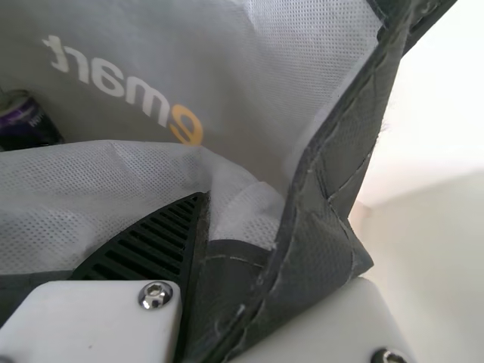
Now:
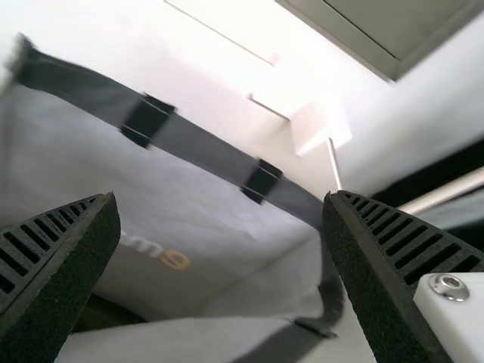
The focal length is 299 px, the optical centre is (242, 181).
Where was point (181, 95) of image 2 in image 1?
[454, 50]
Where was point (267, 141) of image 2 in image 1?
out of view
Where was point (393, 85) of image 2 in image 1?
out of view
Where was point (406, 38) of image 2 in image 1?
out of view
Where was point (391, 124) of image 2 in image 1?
out of view
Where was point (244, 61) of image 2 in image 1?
out of view
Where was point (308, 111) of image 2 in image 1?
out of view
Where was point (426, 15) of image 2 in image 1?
out of view
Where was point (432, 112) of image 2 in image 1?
out of view
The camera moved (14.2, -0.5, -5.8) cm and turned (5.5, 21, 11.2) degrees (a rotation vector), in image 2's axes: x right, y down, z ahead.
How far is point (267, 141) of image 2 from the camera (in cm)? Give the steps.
In image 1: out of view, so can't triangulate
Depth ≈ 45.6 cm
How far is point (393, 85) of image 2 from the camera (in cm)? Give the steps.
In image 1: out of view, so can't triangulate
Depth ≈ 38.8 cm
